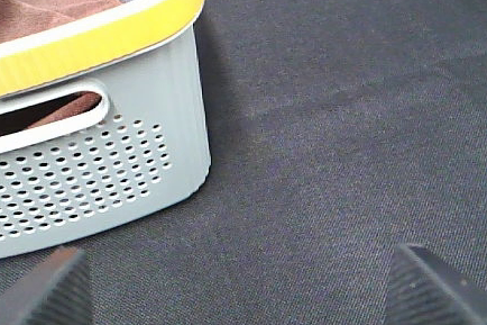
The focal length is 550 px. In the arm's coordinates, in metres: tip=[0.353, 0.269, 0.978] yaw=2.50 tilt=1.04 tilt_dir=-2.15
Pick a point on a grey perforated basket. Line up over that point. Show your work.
Grey perforated basket: pixel (48, 177)
Spot straight below the gripper: below the picture
Error right in the picture ≈ -0.132 m
Error up in the picture ≈ 0.151 m
Picture right, in the arm's axes = (cos(yaw), sin(yaw)) = (cos(2.50), sin(2.50)) = (-0.801, 0.598)
Picture up, in the arm's axes = (-sin(yaw), cos(yaw)) = (-0.598, -0.801)
Move = error right × picture right + error up × picture up = -0.132 × (-0.801, 0.598) + 0.151 × (-0.598, -0.801) = (0.015, -0.200) m
Target = tip + move = (0.353, 0.269) + (0.015, -0.200) = (0.368, 0.069) m
Length of the move = √(0.015² + (-0.200)²) = 0.201 m
Lined up already (within 0.02 m)? 0.201 ≥ 0.02, so no
